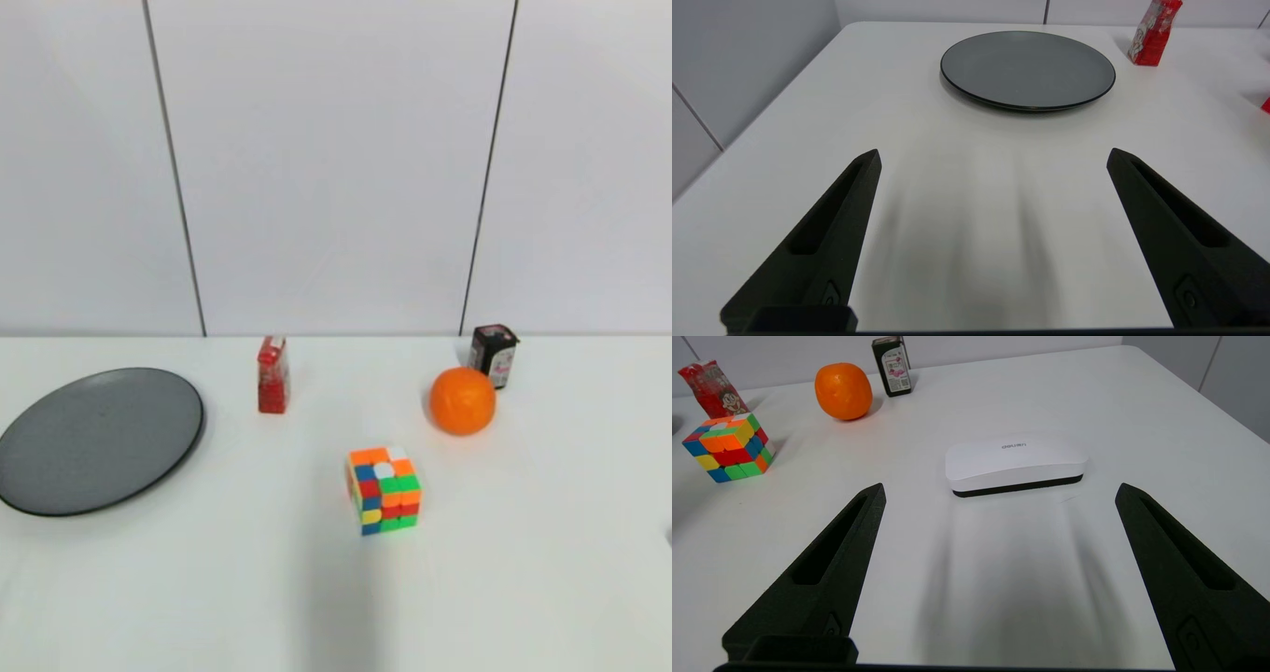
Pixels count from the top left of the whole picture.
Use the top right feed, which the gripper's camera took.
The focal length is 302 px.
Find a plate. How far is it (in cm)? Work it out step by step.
Pixel: (1028, 69)
Opposite edges: (940, 63), (1115, 80)
Size in the image = sqrt((1115 - 940)^2 + (80 - 63)^2) = 176 px
Real size ≈ 22.4 cm
Distance from the camera = focal length * real size / size in the image = 302 * 22.4 / 176 = 38.4 cm
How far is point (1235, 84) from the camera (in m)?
0.406
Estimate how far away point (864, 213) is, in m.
0.103
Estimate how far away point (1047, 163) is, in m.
0.283
